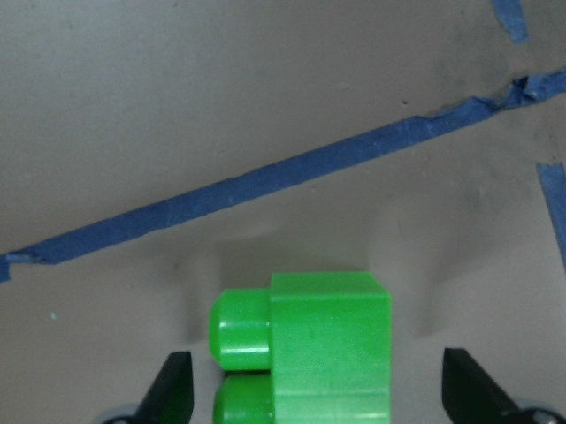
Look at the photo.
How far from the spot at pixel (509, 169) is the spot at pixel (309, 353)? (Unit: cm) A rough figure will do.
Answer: 10
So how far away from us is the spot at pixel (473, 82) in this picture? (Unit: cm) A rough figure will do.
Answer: 15
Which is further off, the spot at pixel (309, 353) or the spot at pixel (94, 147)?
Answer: spot at pixel (94, 147)
